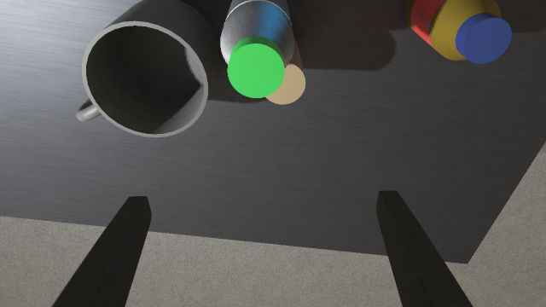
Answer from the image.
the bottle at pixel <257, 45> camera range = 19.5 centimeters
the surface at <398, 174> distance from viewpoint = 42.6 centimeters
nearer of the surface at <18, 304> and the mug at pixel <150, 69> = the mug at pixel <150, 69>
camera-nearest of the surface at <177, 238> and the surface at <198, 55> = the surface at <198, 55>
nearer of the surface at <288, 101> and the surface at <34, 242> = the surface at <288, 101>
the surface at <398, 42> camera depth = 34.5 centimeters
